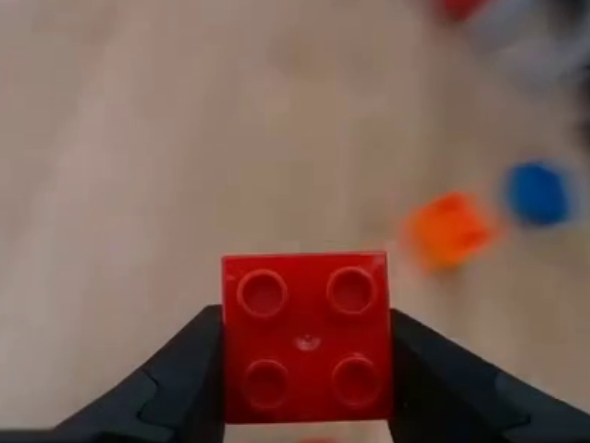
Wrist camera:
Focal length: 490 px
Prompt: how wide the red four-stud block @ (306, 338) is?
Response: 3.1 cm

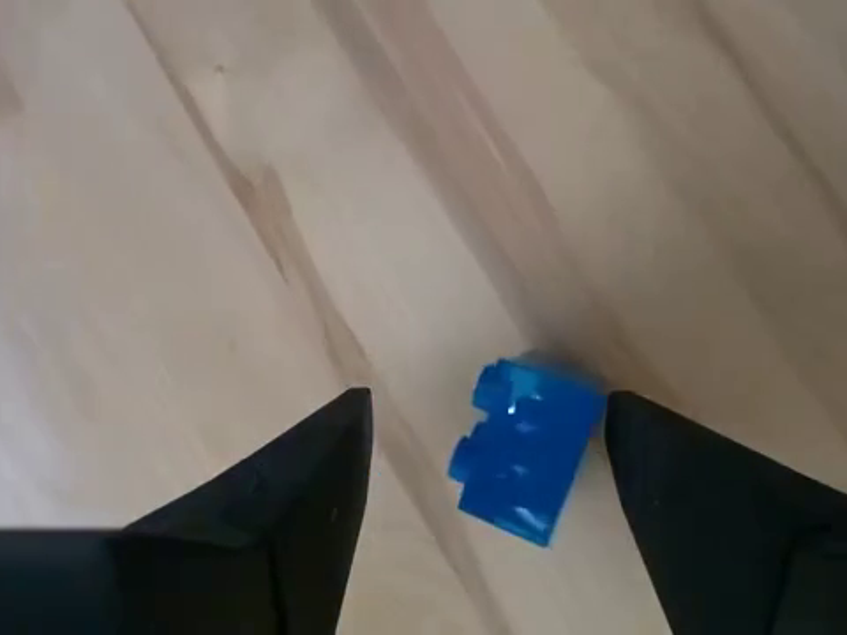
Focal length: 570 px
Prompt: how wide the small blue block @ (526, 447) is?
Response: 2.3 cm

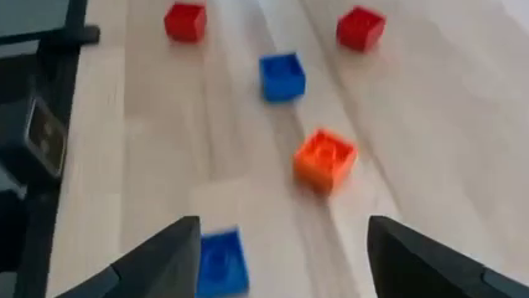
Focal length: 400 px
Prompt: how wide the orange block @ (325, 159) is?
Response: 3.9 cm

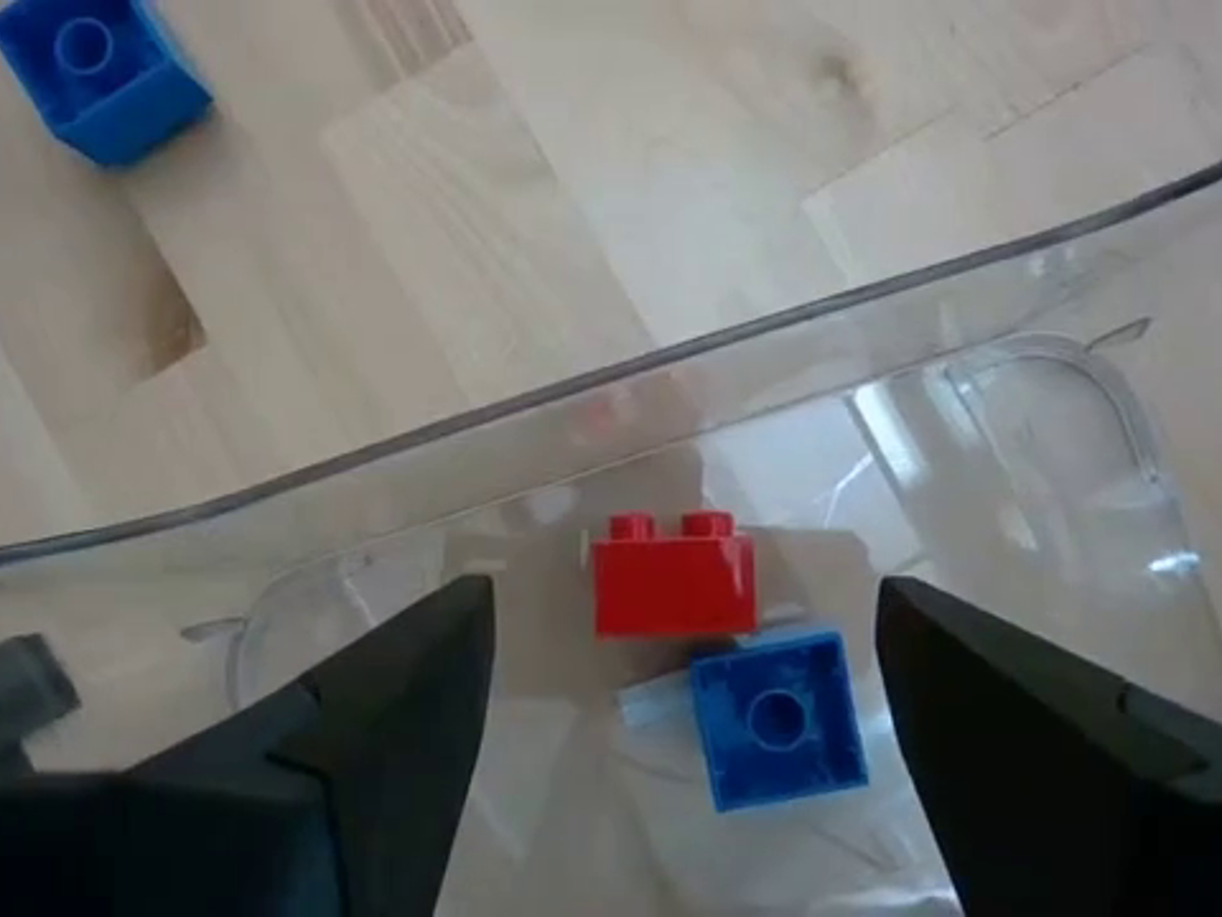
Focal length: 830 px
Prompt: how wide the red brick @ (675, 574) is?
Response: 2.1 cm

